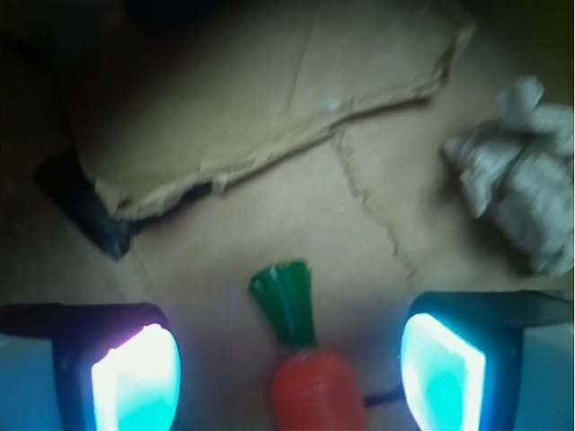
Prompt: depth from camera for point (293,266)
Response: 10.2 cm or so.

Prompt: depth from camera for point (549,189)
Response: 6.9 cm or so.

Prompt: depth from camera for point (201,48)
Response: 11.5 cm or so.

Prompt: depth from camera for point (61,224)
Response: 11.6 cm or so.

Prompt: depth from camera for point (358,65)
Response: 10.7 cm or so.

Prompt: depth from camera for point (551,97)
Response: 9.8 cm or so.

